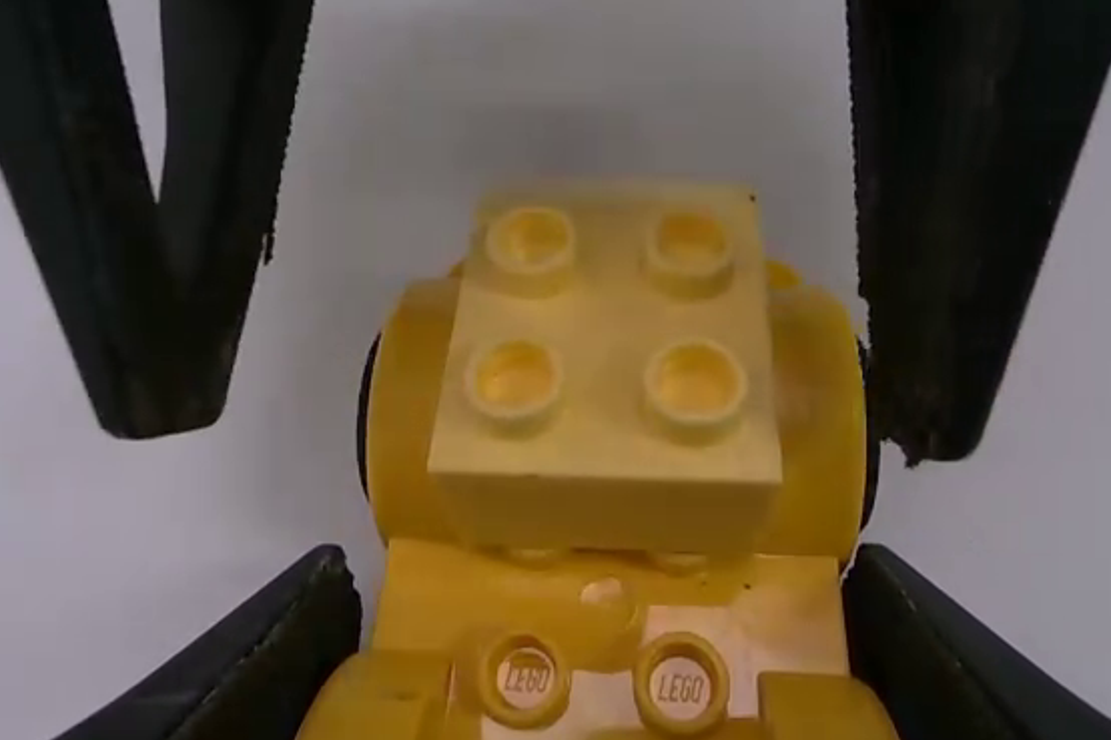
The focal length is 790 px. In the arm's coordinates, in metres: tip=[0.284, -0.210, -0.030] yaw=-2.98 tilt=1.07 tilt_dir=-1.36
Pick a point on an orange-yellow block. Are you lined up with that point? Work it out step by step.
Orange-yellow block: pixel (420, 604)
Spot straight below the gripper: (590, 592)
Gap right in the image ≈ -0.018 m
Gap up in the image ≈ -0.004 m
Image right, in the arm's axes = (cos(yaw), sin(yaw)) = (cos(-2.98), sin(-2.98)) = (-0.987, -0.161)
Image up, in the arm's axes = (-sin(yaw), cos(yaw)) = (0.161, -0.987)
Move = gap right × image right + gap up × image up = -0.018 × (-0.987, -0.161) + (-0.004) × (0.161, -0.987) = (0.017, 0.007) m
Target = tip + move = (0.284, -0.210) + (0.017, 0.007) = (0.301, -0.203) m
Distance to move = √(0.017² + 0.007²) = 0.018 m
Lined up (within 0.02 m)? 0.018 < 0.02, so yes
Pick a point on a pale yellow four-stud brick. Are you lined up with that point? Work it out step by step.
Pale yellow four-stud brick: pixel (608, 303)
Spot straight below the gripper: (590, 592)
Gap right in the image ≈ 0.005 m
Gap up in the image ≈ 0.022 m
Image right, in the arm's axes = (cos(yaw), sin(yaw)) = (cos(-2.98), sin(-2.98)) = (-0.987, -0.161)
Image up, in the arm's axes = (-sin(yaw), cos(yaw)) = (0.161, -0.987)
Move = gap right × image right + gap up × image up = 0.005 × (-0.987, -0.161) + 0.022 × (0.161, -0.987) = (-0.001, -0.023) m
Target = tip + move = (0.284, -0.210) + (-0.001, -0.023) = (0.283, -0.233) m
Distance to move = √((-0.001)² + (-0.023)²) = 0.023 m
Lined up (within 0.02 m)? 0.023 ≥ 0.02, so no
